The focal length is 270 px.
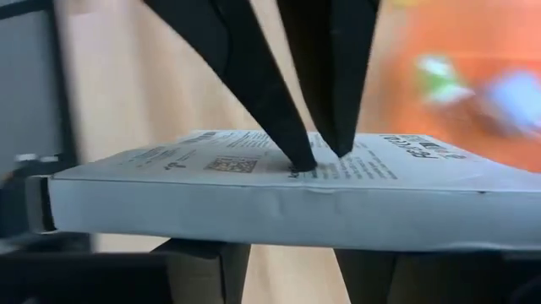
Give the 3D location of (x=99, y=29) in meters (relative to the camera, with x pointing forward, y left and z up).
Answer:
(0.268, 0.167, 0.120)

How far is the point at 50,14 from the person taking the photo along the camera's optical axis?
10.71 inches

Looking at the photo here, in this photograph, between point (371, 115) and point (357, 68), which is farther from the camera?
point (371, 115)

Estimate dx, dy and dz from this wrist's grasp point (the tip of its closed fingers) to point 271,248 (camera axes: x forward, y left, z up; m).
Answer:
(0.113, 0.009, -0.059)

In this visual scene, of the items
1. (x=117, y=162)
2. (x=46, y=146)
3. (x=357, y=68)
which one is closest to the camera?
(x=357, y=68)

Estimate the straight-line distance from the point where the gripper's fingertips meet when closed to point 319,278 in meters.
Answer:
0.14

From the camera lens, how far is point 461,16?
10.15 inches

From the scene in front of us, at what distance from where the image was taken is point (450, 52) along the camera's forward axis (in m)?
0.25

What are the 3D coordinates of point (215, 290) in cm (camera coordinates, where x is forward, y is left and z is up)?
(5.4, 1.0, -2.7)

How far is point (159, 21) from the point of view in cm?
26.8

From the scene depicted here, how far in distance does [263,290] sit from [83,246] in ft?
0.50

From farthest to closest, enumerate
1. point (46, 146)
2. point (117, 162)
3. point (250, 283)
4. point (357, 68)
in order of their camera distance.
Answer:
1. point (46, 146)
2. point (250, 283)
3. point (117, 162)
4. point (357, 68)

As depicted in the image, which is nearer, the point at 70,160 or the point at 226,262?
the point at 226,262

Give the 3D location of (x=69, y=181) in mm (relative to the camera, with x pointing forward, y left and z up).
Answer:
(61, 45, -7)

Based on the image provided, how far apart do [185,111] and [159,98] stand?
28 millimetres

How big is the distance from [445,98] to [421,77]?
2.8 centimetres

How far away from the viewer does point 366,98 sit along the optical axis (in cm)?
24.5

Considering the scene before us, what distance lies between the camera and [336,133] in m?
0.06

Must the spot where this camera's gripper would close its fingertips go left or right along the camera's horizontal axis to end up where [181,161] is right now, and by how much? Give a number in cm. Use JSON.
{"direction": "left", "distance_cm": 3.5}

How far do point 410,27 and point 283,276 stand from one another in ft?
0.82

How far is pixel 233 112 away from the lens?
9.65 inches

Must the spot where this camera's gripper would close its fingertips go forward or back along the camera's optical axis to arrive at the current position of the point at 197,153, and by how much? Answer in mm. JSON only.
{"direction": "back", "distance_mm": 25}

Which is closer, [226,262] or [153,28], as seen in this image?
[226,262]

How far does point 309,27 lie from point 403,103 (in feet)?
0.74

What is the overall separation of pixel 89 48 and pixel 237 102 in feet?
0.51

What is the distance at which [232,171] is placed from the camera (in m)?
0.07

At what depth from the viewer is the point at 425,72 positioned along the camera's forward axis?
0.25 metres
